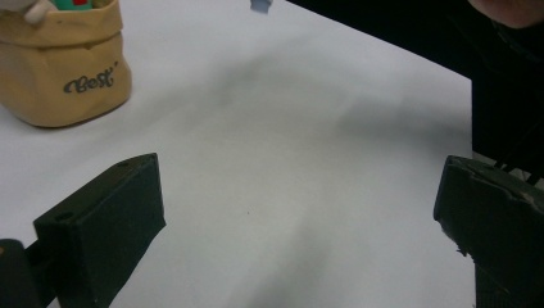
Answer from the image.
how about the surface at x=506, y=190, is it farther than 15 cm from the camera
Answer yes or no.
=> No.
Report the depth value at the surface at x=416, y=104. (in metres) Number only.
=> 0.342
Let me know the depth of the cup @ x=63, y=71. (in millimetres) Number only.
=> 169
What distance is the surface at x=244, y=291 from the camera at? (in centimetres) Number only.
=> 14.5
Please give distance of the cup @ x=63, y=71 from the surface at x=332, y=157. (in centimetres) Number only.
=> 20.0
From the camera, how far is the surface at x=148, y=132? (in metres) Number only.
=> 0.211
